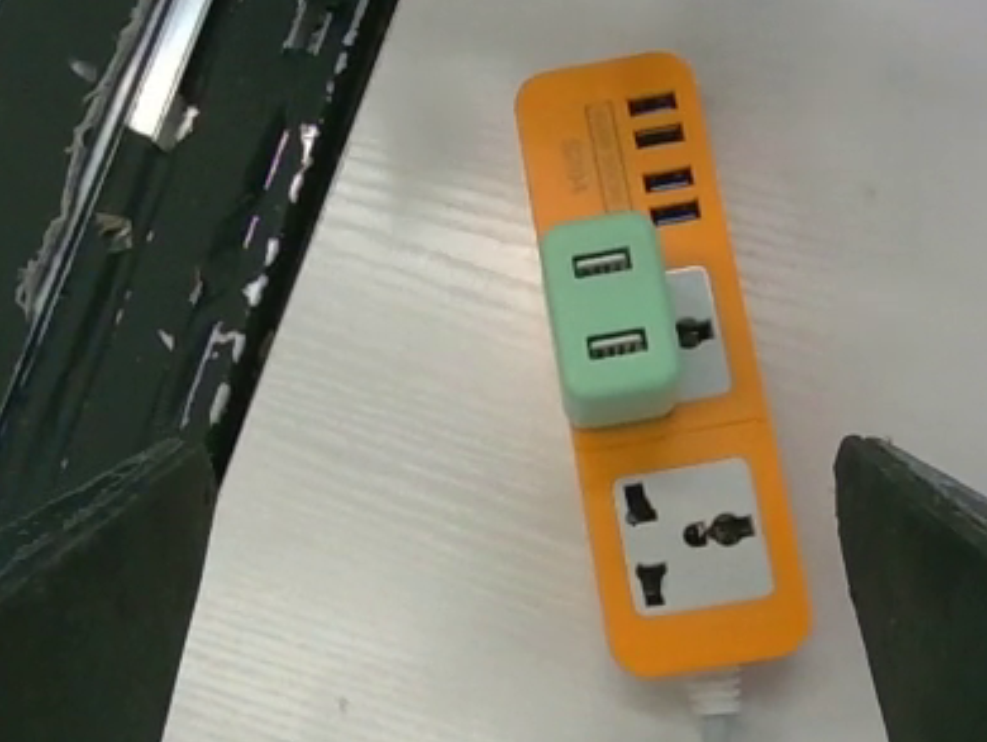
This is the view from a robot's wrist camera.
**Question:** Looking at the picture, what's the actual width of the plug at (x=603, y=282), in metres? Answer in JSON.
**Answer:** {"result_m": 0.025}

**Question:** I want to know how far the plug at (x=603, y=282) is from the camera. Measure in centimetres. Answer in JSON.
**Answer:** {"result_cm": 23.1}

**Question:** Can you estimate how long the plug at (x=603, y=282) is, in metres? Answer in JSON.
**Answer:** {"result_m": 0.045}

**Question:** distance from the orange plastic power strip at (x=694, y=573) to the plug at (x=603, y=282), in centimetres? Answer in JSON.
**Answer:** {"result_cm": 7.7}

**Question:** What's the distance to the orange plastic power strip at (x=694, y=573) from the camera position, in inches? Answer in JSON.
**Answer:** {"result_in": 10.3}

